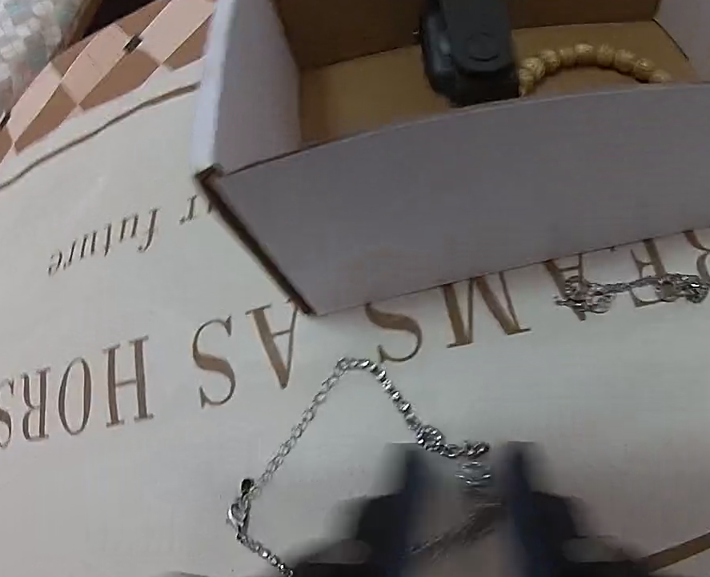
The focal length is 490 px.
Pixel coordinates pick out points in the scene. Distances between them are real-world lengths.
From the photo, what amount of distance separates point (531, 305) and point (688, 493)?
0.239 feet

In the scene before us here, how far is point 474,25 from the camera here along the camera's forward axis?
0.417 ft

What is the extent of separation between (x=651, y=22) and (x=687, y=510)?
0.701 feet

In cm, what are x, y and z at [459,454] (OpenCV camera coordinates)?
(2.7, 4.5, 12.5)

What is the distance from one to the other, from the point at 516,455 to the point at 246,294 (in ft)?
0.33

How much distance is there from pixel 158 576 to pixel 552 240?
161 millimetres

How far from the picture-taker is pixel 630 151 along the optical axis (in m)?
0.10

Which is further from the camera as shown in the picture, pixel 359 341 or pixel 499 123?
pixel 359 341

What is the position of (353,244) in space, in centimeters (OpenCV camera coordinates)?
(-0.1, -1.1, 11.9)

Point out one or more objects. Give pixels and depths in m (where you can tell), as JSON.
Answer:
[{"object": "white cardboard box", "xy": [537, 202], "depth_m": 0.113}, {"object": "black watch", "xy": [469, 34], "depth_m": 0.126}, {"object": "beaded bracelet", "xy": [597, 62]}, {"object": "thin silver chain necklace", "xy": [395, 394]}]

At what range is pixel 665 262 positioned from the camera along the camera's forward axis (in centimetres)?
13.3

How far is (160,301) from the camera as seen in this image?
0.17m

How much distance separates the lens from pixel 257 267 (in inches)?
6.49

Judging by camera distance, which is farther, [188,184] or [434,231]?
[188,184]

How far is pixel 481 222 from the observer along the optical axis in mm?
119

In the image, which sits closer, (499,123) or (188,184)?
(499,123)

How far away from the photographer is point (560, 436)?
12.0 cm

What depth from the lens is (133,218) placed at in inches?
7.51
